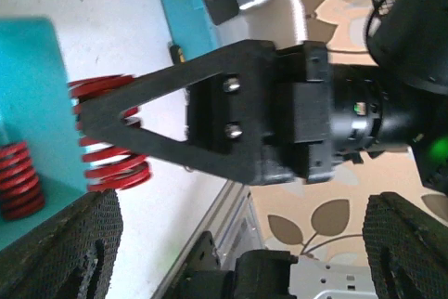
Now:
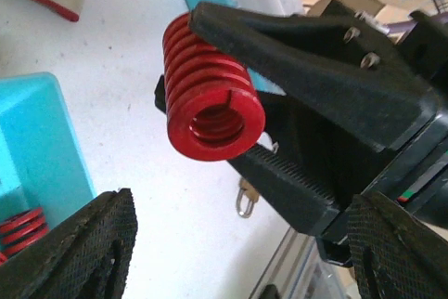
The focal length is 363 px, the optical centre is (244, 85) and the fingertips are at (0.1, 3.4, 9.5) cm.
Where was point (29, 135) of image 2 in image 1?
[15, 73]
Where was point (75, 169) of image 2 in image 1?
[64, 108]
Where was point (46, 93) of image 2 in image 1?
[41, 35]
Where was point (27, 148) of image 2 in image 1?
[12, 85]
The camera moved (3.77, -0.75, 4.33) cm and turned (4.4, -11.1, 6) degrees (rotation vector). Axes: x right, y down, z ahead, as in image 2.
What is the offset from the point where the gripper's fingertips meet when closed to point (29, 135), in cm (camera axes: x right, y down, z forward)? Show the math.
In image 1: (15, 73)
Lens distortion: small
Without the rotation = (15, 73) rotated by (-4.4, 11.1, -6) degrees = (104, 119)
Shift in x = 104 - 29 = 75 px
Pixels from centre = 104 - 244 = -140 px
Depth = (focal length × move right - pixels from centre × move ahead) / shift = (363 × 3.77 - (-140) × 4.33) / 75 = (1368.51 - (-606.2)) / 75 = 1974.71 / 75 = 26.3 cm
Right of the camera ≈ -15.7 cm
Down from the camera ≈ 3.7 cm
Offset = (right, down, depth) - fingertips = (-15.7, 3.7, 26.3) - (0.1, 3.4, 9.5) = (-15.8, 0.3, 16.8) cm
Between the fingers? no
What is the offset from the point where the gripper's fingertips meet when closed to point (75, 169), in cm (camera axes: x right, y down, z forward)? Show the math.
In image 1: (64, 108)
Lens distortion: small
Without the rotation = (64, 108) rotated by (-4.4, 11.1, -6) degrees = (148, 148)
Shift in x = 148 - 75 = 73 px
Pixels from centre = 148 - 244 = -96 px
Depth = (focal length × move right - pixels from centre × move ahead) / shift = (363 × 3.77 - (-96) × 4.33) / 73 = (1368.51 - (-415.68)) / 73 = 1784.19 / 73 = 24.4 cm
Right of the camera = (x - centre x) × depth / focal length = (75 - 244) × 24.4 / 363 = -11.4 cm
Down from the camera = (y - centre y) × depth / focal length = (169 - 85) × 24.4 / 363 = 5.6 cm
Offset = (right, down, depth) - fingertips = (-11.4, 5.6, 24.4) - (0.1, 3.4, 9.5) = (-11.5, 2.2, 14.9) cm
Between the fingers? no
